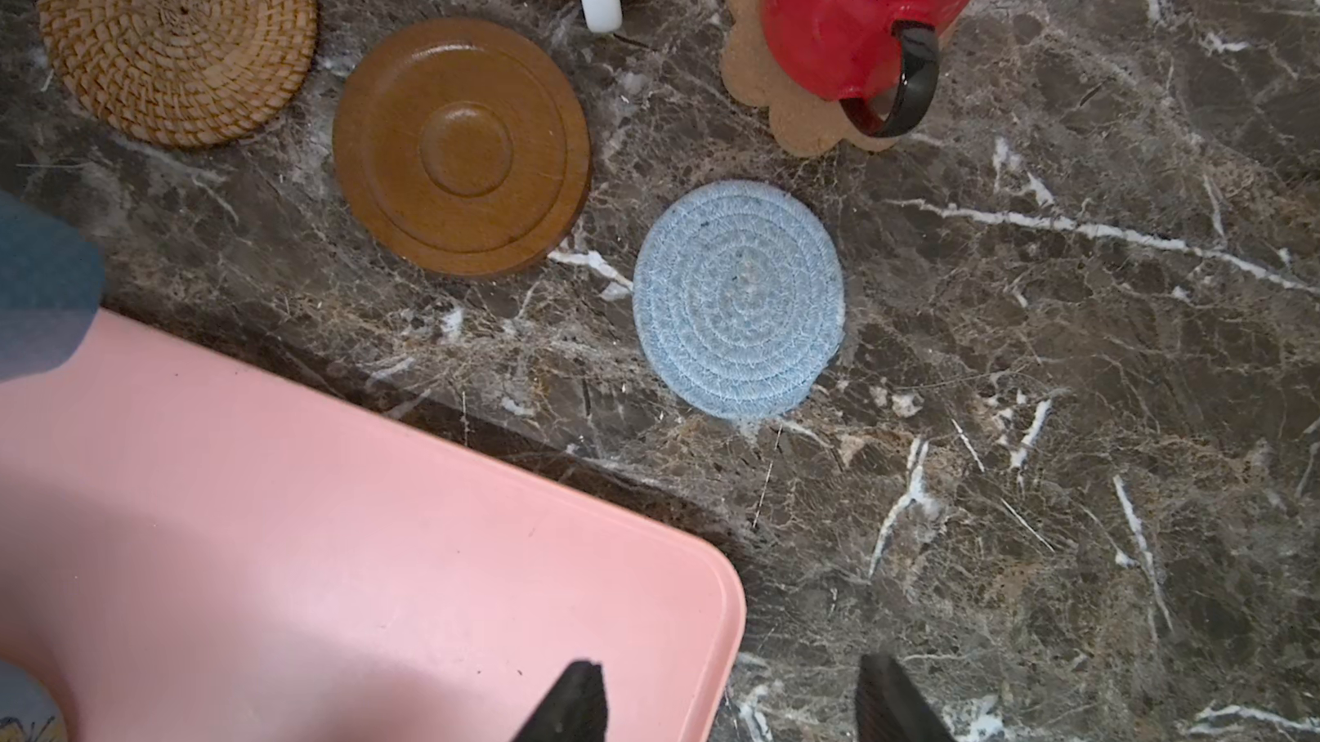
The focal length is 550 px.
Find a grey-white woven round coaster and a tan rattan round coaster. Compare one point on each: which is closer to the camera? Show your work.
Grey-white woven round coaster: pixel (740, 309), depth ≈ 26.5 cm
Tan rattan round coaster: pixel (179, 16), depth ≈ 23.8 cm
Comparison: 23.8 < 26.5
Closer: tan rattan round coaster
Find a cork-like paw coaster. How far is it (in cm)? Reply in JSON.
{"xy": [811, 122], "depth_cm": 27.2}
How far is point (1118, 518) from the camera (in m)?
0.296
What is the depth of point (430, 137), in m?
0.248
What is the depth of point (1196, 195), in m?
0.306
